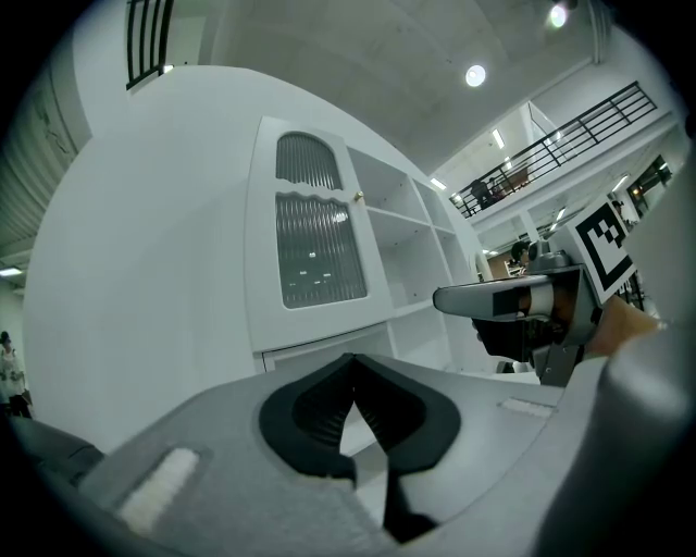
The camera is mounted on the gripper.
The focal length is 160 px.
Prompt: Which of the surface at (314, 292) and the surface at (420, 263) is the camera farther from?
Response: surface at (420, 263)

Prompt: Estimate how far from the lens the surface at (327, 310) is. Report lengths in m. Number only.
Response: 0.291

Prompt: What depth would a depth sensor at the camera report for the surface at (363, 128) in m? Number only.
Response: 1.266

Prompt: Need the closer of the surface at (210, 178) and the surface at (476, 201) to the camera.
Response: surface at (210, 178)

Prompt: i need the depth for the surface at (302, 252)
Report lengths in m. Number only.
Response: 0.310

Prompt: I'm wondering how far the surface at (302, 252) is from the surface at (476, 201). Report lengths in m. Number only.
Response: 5.038

